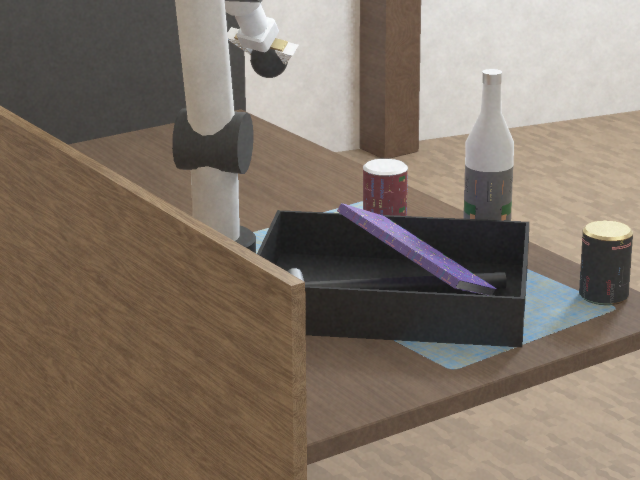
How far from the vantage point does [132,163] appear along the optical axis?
3.040 m

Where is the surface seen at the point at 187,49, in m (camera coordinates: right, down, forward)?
(-0.198, -0.284, 2.423)

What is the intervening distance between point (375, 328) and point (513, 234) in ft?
1.146

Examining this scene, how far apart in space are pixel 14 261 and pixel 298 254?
1.530 feet

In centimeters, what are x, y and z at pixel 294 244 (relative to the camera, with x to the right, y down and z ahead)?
(-4.1, 0.7, 260.7)

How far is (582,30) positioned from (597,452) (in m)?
2.294

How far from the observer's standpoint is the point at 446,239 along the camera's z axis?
8.420 ft

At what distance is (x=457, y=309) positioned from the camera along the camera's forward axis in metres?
2.287

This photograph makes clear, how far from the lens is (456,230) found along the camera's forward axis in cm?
255.8

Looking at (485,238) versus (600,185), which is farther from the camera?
(600,185)

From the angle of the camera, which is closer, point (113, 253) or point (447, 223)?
point (113, 253)

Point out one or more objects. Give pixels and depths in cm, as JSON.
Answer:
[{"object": "ball", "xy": [267, 63], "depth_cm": 281.5}, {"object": "book", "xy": [417, 250], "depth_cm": 236.9}]

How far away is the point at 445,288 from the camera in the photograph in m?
2.457

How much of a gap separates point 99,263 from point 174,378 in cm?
23.5

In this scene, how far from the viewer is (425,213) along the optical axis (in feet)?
9.149

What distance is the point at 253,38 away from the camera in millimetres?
2759

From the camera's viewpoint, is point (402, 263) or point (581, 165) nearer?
point (402, 263)

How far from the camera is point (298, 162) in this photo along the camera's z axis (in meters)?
3.040
